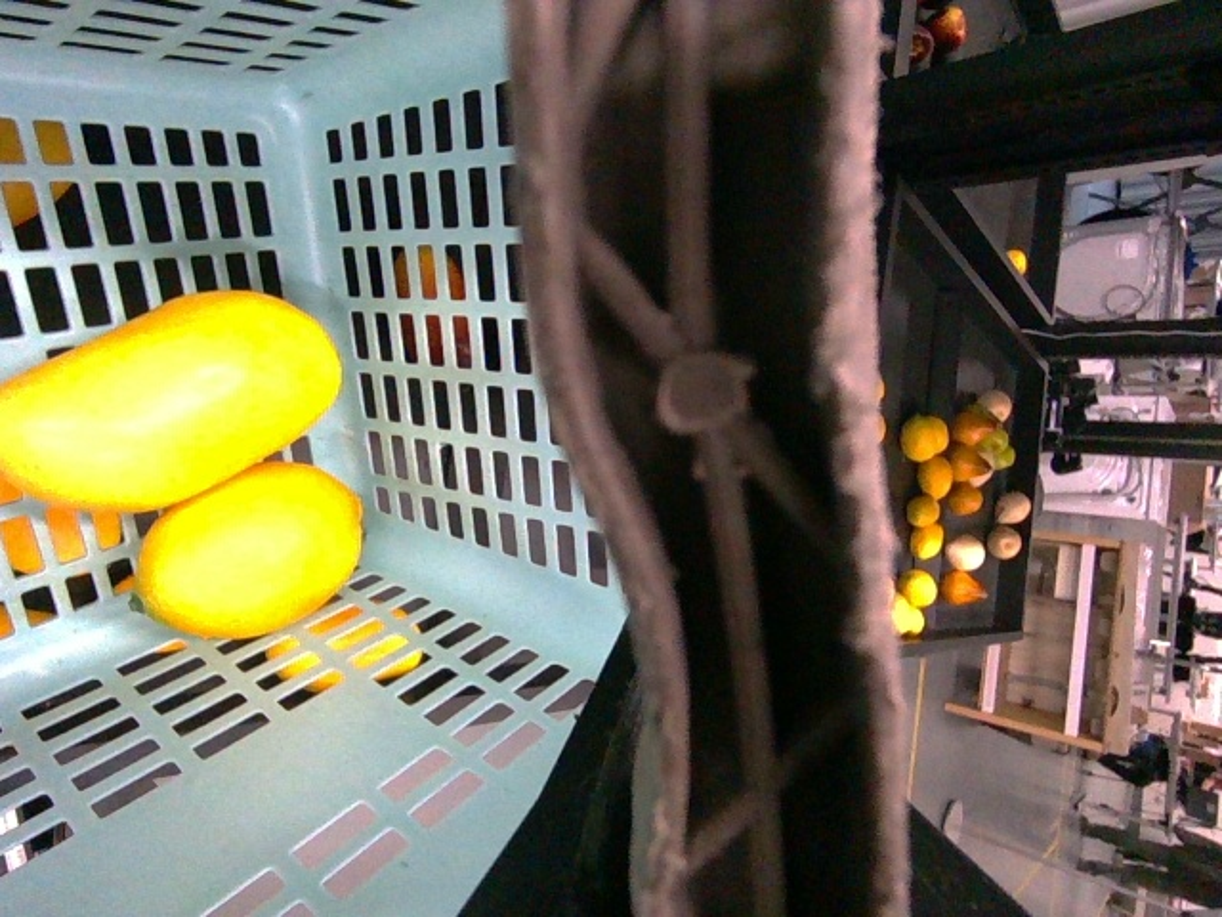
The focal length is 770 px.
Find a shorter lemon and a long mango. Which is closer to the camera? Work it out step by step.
Shorter lemon: at (249, 553), depth ≈ 27.8 cm
Long mango: at (163, 390), depth ≈ 23.8 cm
Comparison: 23.8 < 27.8
Closer to the camera: long mango
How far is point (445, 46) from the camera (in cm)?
25.1
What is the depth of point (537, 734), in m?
0.251
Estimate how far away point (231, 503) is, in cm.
27.7
